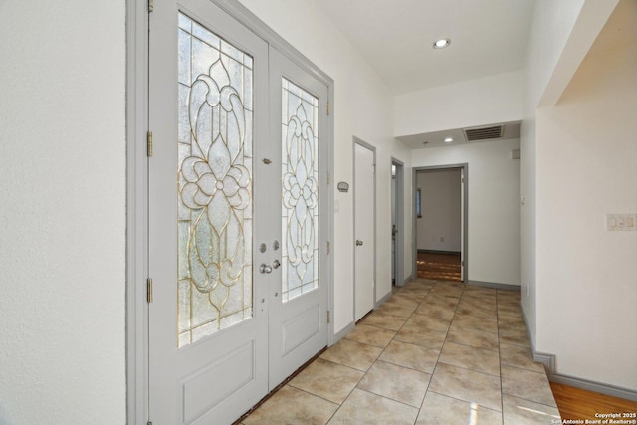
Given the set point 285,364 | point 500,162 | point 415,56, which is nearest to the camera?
point 285,364

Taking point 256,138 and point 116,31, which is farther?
point 256,138

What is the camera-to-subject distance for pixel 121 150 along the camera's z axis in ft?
4.10

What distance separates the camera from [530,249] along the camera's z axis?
2953mm

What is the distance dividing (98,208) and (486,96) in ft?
15.2

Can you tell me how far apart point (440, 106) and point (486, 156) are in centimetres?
142

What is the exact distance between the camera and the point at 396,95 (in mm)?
4707

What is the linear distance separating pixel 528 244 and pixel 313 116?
2.68 metres

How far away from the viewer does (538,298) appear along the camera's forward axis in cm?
260

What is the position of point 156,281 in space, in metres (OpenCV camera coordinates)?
(-0.76, 0.32, 1.37)

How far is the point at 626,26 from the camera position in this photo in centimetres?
222

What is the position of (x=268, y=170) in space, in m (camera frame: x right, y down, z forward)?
(-0.36, -0.30, 2.09)

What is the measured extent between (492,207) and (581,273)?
9.26 ft

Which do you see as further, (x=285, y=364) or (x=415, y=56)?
(x=415, y=56)

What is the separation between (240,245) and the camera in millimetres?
1864

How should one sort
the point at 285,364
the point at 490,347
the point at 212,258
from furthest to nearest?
the point at 490,347 > the point at 285,364 > the point at 212,258

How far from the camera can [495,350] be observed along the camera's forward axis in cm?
280

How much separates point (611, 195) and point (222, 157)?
2.97 meters

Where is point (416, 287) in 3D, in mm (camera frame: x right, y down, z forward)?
(1702, 1296, 5105)

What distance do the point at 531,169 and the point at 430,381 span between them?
2198 mm

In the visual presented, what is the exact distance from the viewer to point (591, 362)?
2.39 meters

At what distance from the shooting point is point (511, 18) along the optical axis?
283cm
